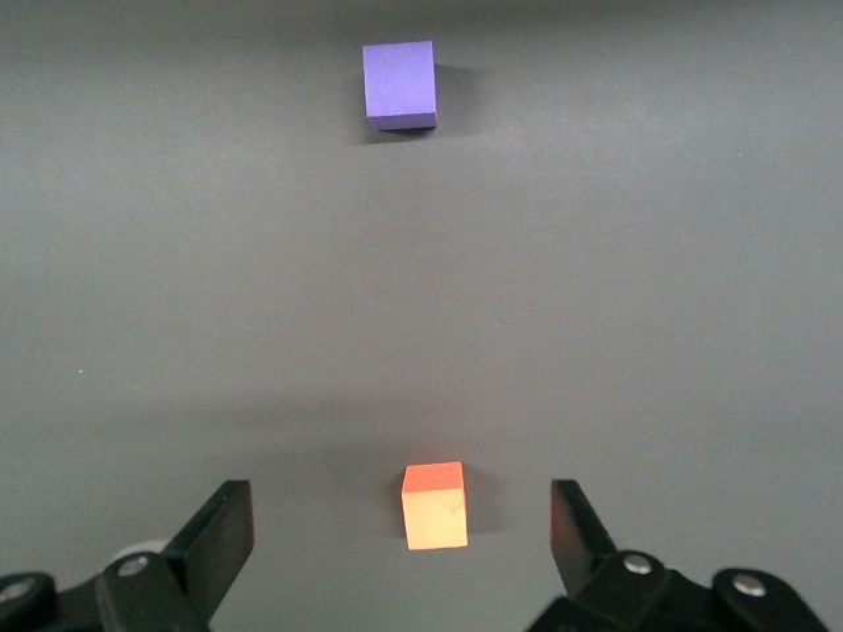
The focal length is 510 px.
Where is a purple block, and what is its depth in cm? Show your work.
Pixel: (399, 75)
Endpoints: (364, 88), (434, 84)
Span in pixels = √((434 − 364)² + (88 − 84)²) = 70 px
Real span ≈ 6.1 cm
Depth = focal length × real span ÷ span in pixels = 510 × 6.1 ÷ 70 = 44.4 cm
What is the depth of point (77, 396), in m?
0.570
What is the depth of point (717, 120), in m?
0.487
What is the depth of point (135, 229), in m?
0.537
